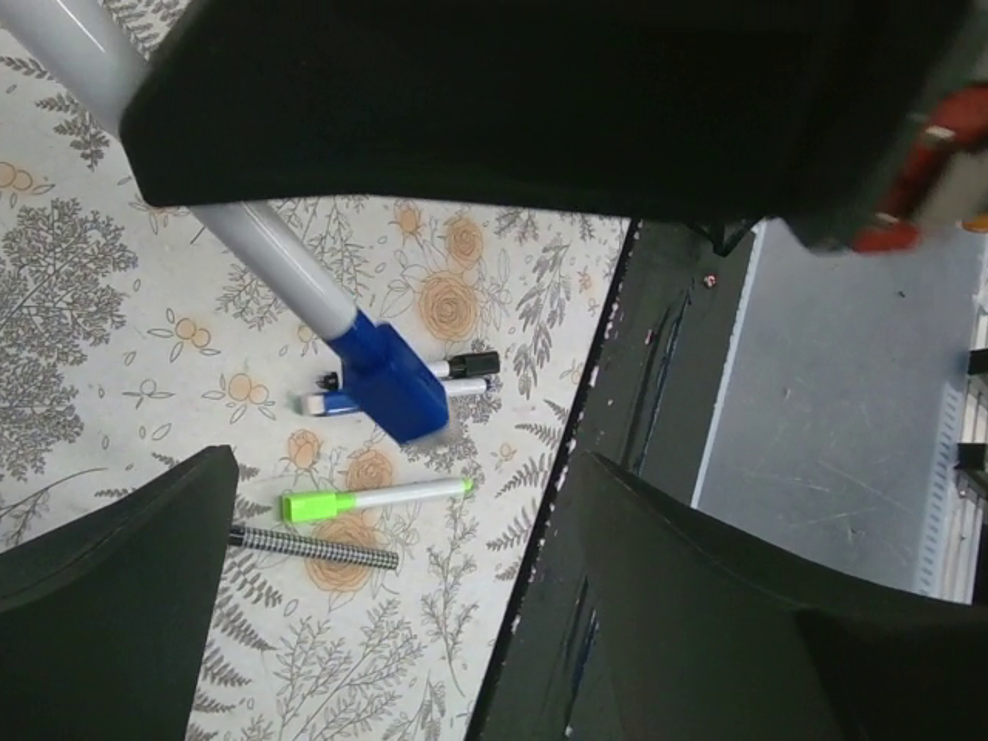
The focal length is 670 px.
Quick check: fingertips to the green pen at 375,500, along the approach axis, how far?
8.9 centimeters from the fingertips.
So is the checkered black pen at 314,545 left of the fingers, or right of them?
That's left.
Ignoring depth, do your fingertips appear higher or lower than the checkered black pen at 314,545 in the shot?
In the shot, the fingertips appear higher than the checkered black pen at 314,545.
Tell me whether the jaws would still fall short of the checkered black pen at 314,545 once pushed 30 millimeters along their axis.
yes
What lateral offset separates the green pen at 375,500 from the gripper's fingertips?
1.8 centimeters to the left, approximately.
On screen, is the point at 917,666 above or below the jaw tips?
In the picture, the point at 917,666 is below the jaw tips.
